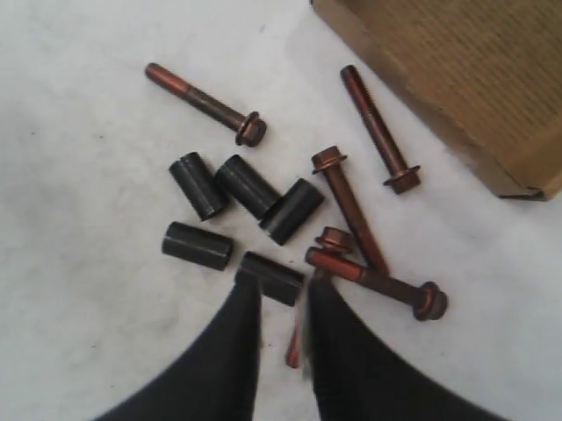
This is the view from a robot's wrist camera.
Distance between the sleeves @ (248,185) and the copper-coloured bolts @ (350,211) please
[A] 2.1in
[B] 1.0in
A

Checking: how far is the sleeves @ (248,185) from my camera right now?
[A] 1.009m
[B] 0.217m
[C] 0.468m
B

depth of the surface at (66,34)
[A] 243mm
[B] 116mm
A

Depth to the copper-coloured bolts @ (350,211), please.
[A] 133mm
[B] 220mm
B

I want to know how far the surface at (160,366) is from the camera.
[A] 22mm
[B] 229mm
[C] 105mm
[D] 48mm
B

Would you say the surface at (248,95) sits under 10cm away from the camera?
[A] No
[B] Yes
A

